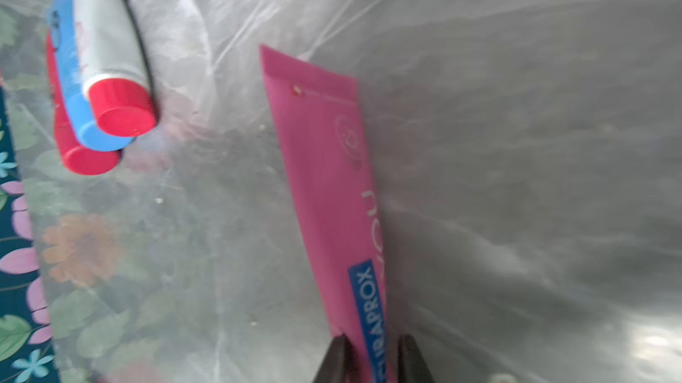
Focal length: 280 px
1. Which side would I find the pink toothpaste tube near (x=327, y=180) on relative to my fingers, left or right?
Left, that's it.
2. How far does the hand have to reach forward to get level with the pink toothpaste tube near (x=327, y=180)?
Around 12 mm forward.
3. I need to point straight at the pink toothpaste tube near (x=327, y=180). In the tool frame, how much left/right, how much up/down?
The gripper should go 15 mm left and 53 mm up.
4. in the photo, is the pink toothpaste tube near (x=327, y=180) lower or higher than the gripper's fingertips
The pink toothpaste tube near (x=327, y=180) is higher in the photo.
